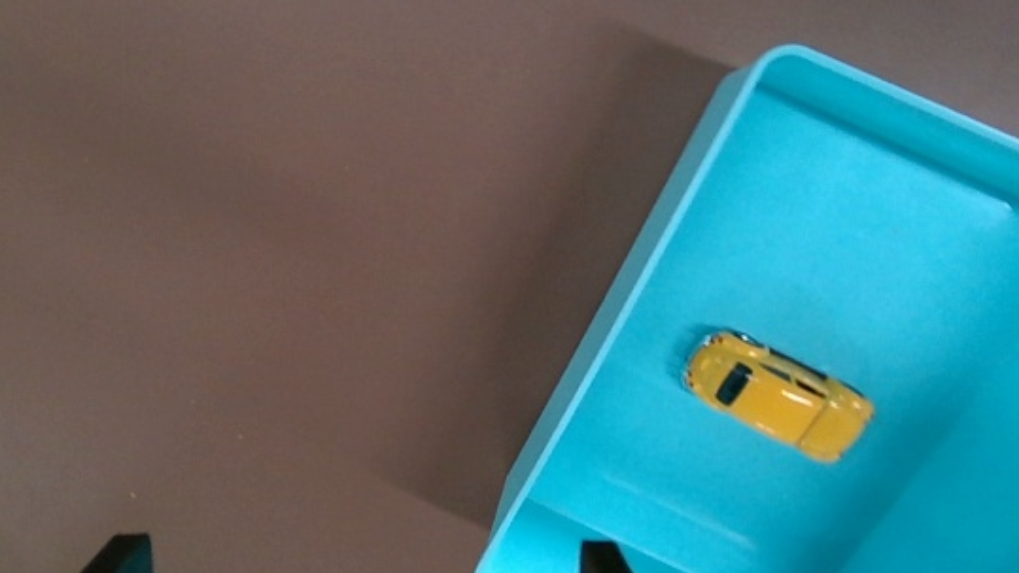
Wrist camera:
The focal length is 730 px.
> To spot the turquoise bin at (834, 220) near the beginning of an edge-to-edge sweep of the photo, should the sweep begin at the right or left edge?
right
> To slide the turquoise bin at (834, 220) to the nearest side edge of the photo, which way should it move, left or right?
right
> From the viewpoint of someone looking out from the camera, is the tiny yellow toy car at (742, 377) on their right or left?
right
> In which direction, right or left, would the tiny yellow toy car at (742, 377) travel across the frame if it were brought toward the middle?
left
